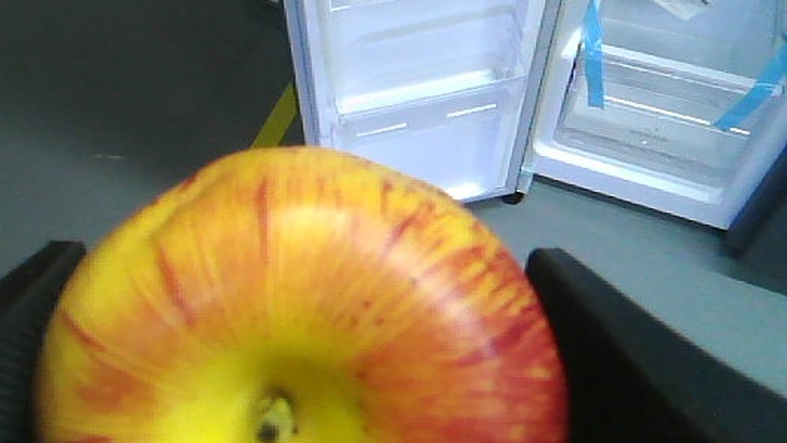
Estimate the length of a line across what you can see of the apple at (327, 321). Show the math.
Real size ≈ 6.3 cm
Edges: (51, 321), (545, 321)
Size in pixels = 545 − 51 = 494 px
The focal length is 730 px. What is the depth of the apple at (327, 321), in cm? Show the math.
Depth = focal length × real size ÷ size in pixels = 730 × 6.3 ÷ 494 = 9.3 cm
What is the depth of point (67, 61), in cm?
180.9
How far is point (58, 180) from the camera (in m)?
1.583
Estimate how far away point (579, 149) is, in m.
1.379
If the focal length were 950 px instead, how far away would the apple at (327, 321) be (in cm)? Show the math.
Depth = focal length × real size ÷ size in pixels = 950 × 6.3 ÷ 494 = 12.1 cm
